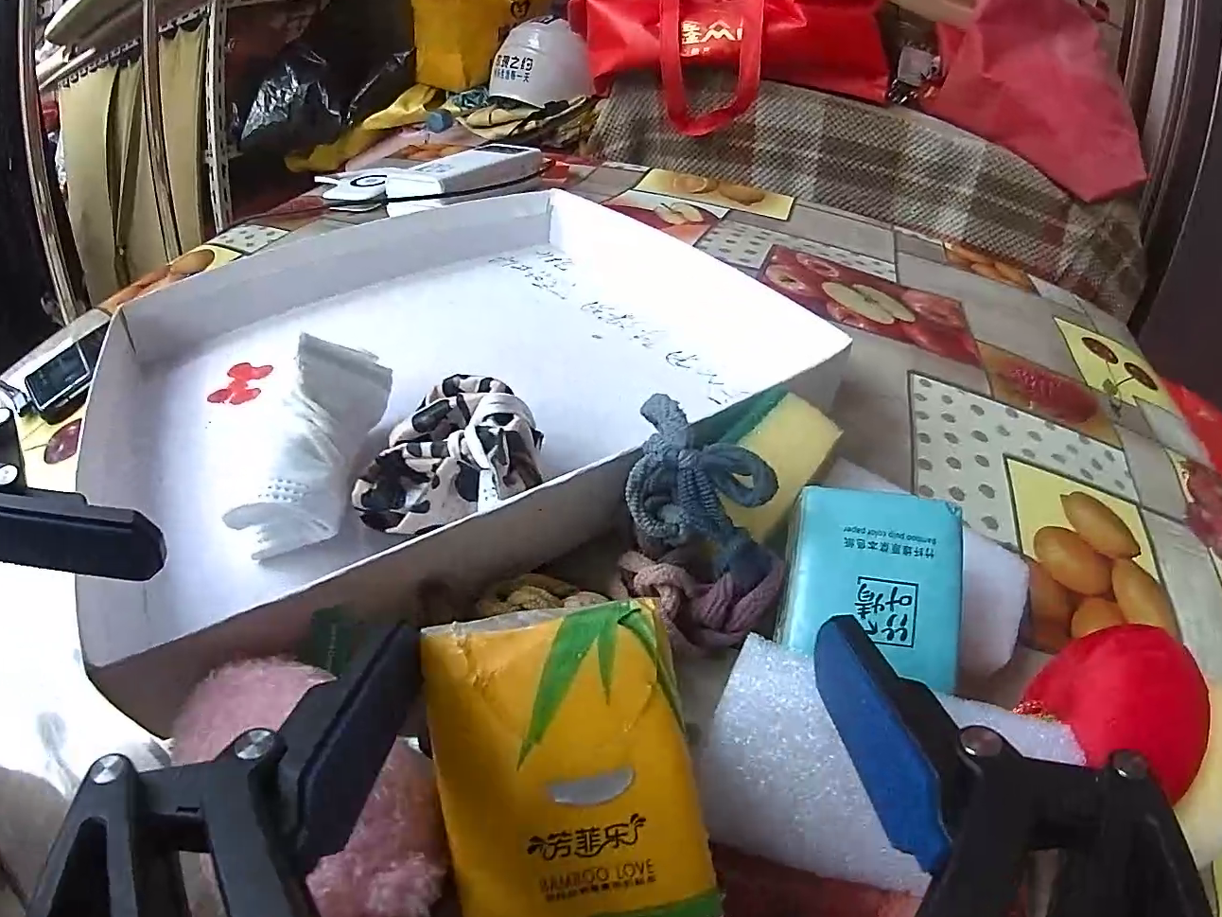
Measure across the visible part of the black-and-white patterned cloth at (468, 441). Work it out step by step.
Real size: about 6.2 cm
Edges: (351, 491), (532, 415)
Size in the image = sqrt((532 - 351)^2 + (491 - 415)^2) = 196 px
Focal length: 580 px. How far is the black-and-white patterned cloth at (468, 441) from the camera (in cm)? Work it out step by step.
Distance = focal length * real size / size in the image = 580 * 6.2 / 196 = 18.3 cm
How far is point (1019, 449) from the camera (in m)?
0.257
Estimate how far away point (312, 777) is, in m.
0.063
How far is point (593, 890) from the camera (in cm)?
8.8
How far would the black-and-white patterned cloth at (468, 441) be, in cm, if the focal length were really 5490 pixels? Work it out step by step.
Distance = focal length * real size / size in the image = 5490 * 6.2 / 196 = 173.7 cm
